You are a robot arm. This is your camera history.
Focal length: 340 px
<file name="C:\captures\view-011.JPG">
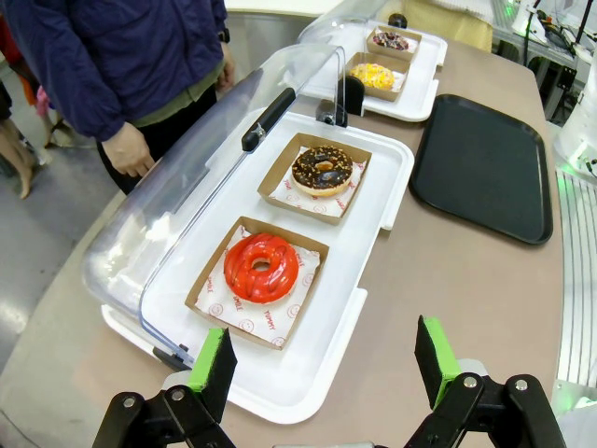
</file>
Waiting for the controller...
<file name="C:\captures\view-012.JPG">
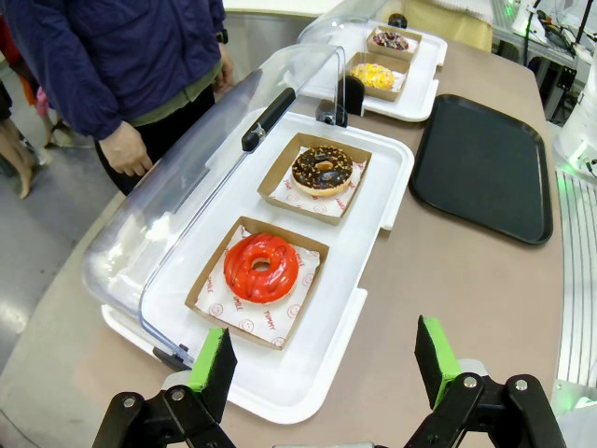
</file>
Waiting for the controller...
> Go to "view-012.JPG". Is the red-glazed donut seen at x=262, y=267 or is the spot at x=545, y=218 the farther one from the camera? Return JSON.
{"value": "spot at x=545, y=218"}
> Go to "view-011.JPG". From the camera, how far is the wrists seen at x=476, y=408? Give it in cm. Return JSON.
{"value_cm": 8.3}
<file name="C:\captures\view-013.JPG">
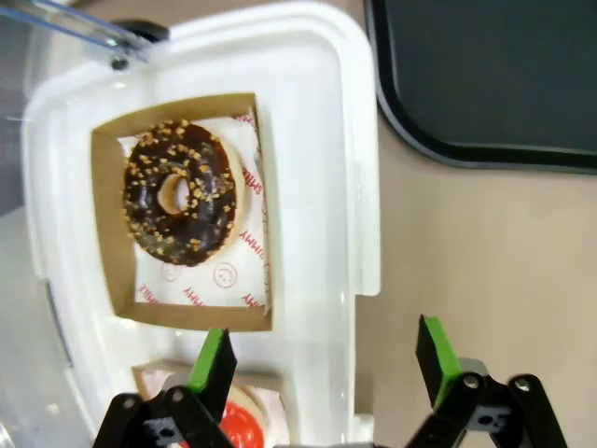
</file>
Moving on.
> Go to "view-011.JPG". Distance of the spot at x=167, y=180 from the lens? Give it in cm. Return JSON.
{"value_cm": 33.7}
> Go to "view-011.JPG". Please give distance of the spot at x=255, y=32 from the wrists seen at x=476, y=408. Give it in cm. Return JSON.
{"value_cm": 147.7}
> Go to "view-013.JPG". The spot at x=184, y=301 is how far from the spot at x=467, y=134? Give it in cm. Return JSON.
{"value_cm": 23.1}
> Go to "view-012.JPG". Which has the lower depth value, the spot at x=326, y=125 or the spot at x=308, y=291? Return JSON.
{"value": "spot at x=308, y=291"}
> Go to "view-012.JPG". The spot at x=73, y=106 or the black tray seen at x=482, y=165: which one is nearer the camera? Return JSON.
{"value": "spot at x=73, y=106"}
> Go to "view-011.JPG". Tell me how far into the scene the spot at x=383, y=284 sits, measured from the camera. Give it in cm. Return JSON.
{"value_cm": 42.9}
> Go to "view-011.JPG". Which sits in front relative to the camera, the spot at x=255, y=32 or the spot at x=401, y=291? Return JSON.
{"value": "spot at x=401, y=291"}
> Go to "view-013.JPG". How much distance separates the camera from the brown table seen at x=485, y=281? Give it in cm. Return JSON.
{"value_cm": 21.3}
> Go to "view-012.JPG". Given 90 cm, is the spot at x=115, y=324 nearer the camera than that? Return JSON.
{"value": true}
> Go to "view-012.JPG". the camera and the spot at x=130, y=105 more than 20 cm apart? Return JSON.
{"value": true}
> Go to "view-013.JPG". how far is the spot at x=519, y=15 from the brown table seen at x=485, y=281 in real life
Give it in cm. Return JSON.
{"value_cm": 19.7}
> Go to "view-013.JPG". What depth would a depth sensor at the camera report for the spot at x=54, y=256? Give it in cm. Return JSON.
{"value_cm": 26.3}
